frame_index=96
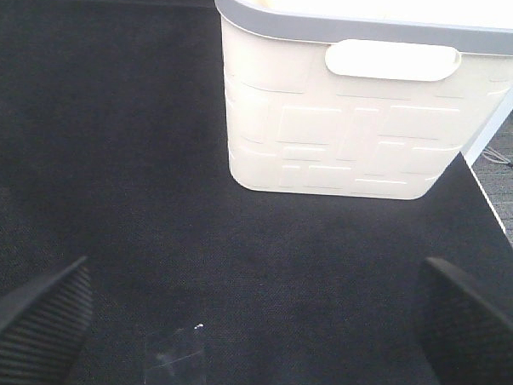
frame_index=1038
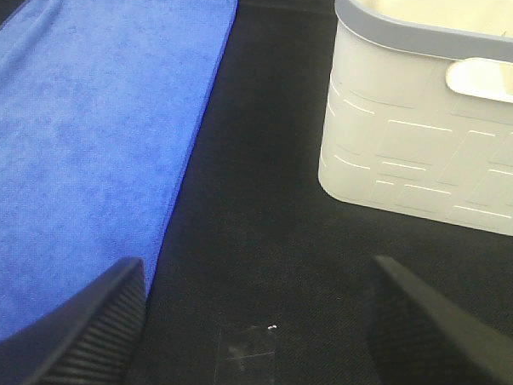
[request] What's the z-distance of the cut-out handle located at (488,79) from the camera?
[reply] 27.2 cm
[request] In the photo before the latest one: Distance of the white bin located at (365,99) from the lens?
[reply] 32.0 cm
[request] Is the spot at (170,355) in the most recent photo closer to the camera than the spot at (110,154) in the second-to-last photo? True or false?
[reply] true
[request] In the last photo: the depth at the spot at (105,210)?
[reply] 39.4 cm
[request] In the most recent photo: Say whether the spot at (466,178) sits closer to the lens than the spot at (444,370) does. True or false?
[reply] false
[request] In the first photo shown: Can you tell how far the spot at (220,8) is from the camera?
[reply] 29.1 cm
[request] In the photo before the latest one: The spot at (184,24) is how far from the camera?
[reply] 57.8 cm
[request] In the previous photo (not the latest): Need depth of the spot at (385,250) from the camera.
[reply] 39.6 cm
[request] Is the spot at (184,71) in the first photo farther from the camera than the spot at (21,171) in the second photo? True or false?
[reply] true
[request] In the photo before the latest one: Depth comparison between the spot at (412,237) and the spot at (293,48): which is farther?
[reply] the spot at (412,237)
